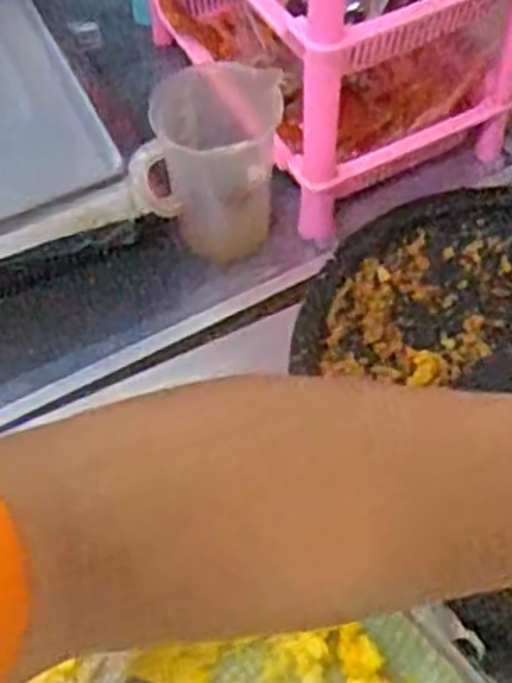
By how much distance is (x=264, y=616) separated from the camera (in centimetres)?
33.1

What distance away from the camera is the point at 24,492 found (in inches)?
12.25

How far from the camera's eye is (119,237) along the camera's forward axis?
2.322ft

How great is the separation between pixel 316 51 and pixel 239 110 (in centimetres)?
11.8

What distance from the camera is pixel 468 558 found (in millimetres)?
328

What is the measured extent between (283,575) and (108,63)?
692 mm

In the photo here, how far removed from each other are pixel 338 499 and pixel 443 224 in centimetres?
39.2

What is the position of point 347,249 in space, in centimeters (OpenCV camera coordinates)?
(6.2, -6.4, 65.4)

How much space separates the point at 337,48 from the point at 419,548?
0.372 meters

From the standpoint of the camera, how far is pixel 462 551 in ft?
1.067

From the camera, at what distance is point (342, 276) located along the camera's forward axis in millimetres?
648

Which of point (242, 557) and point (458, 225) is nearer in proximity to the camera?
point (242, 557)

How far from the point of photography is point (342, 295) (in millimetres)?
646

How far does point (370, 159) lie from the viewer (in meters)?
0.706

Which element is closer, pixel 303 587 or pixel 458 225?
pixel 303 587

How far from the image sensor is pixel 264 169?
2.199 feet

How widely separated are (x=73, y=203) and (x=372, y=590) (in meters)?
0.407

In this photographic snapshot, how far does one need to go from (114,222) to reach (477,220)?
258 millimetres

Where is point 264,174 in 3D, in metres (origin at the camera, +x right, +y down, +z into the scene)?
(0.006, -0.119, 0.676)

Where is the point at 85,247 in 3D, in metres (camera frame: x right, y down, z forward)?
(-0.124, -0.069, 0.691)
